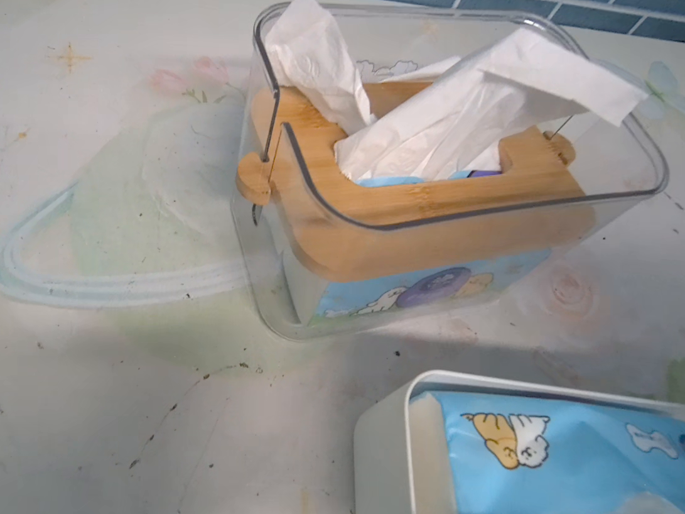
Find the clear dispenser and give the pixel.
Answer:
(267, 278)

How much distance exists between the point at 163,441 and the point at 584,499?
7.05 inches

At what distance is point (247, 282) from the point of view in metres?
0.248

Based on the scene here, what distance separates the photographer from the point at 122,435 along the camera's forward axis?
184 millimetres

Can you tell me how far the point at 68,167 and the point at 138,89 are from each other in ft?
0.267

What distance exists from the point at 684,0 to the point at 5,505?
0.806 m

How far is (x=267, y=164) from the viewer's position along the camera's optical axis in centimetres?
19.6

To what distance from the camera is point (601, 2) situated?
585mm

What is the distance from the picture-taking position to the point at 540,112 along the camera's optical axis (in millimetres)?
214

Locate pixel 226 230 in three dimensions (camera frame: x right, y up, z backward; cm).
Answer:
(-7.5, 1.5, -26.2)

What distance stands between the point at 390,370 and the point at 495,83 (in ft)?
0.475

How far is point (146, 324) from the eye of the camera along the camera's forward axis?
0.214 metres

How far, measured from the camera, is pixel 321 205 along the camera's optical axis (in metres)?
0.150

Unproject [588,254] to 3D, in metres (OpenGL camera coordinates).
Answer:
(0.181, -0.001, -0.363)

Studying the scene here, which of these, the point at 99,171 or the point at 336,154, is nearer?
the point at 336,154

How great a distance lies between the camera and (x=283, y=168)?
186mm

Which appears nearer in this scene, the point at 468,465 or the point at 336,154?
the point at 468,465

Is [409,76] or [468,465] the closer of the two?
[468,465]
